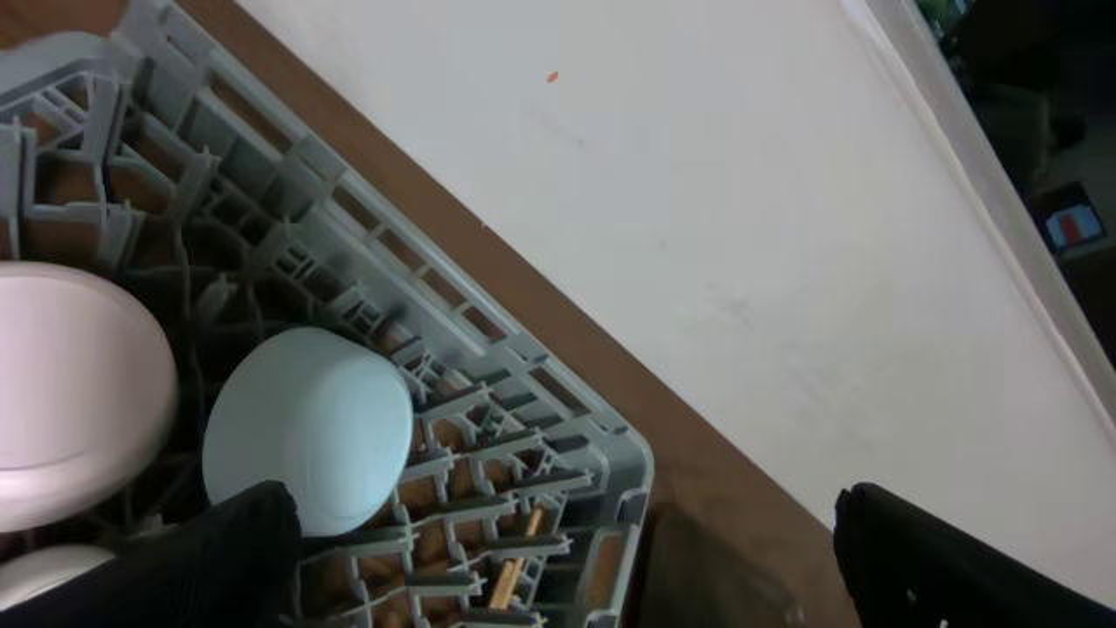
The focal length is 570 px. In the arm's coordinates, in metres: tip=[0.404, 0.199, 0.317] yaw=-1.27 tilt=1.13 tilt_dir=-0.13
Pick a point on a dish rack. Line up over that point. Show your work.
Dish rack: at (176, 191)
Spot straight below the gripper: (165, 586)
Gap right in the image ~ -0.065 m
Gap up in the image ~ 0.214 m
Image right, in the arm's axes = (cos(yaw), sin(yaw)) = (cos(-1.27), sin(-1.27)) = (0.296, -0.955)
Image up, in the arm's axes = (-sin(yaw), cos(yaw)) = (0.955, 0.296)
Move = gap right * image right + gap up * image up = -0.065 * (0.296, -0.955) + 0.214 * (0.955, 0.296) = (0.185, 0.125) m
Goal = tip + move = (0.404, 0.199) + (0.185, 0.125) = (0.589, 0.324) m
Distance to move = sqrt(0.185**2 + 0.125**2) = 0.223 m
Already lined up (within 0.02 m)? 0.223 >= 0.02, so no
